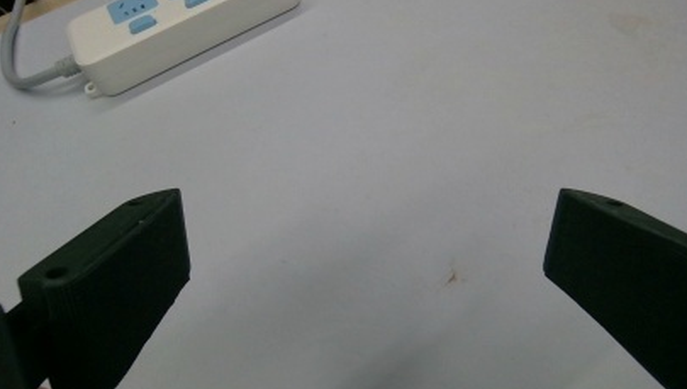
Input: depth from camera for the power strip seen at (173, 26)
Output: Its depth is about 249 mm.
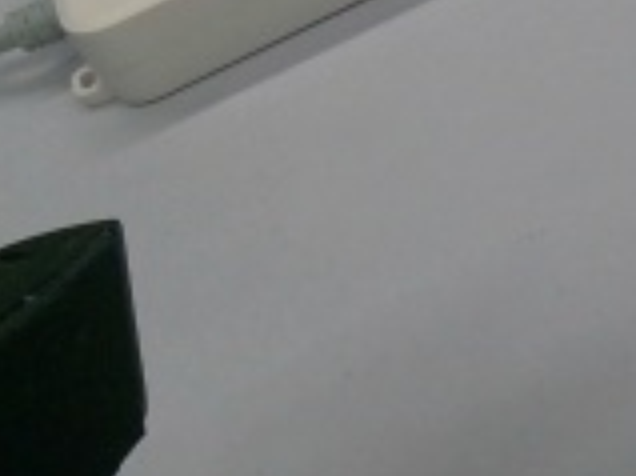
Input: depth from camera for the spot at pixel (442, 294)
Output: Its depth is about 187 mm.
